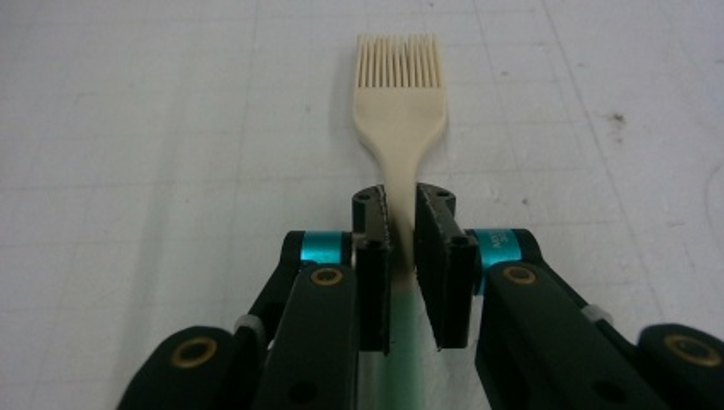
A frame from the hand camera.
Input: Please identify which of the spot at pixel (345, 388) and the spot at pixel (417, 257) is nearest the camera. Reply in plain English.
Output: In this photo, of the spot at pixel (345, 388) and the spot at pixel (417, 257), the one closer to the camera is the spot at pixel (345, 388).
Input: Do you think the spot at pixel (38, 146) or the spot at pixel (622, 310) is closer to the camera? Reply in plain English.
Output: In this photo, of the spot at pixel (38, 146) and the spot at pixel (622, 310), the one closer to the camera is the spot at pixel (622, 310).
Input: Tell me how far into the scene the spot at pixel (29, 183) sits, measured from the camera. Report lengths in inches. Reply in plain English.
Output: The range from the camera to the spot at pixel (29, 183) is 4.8 inches.
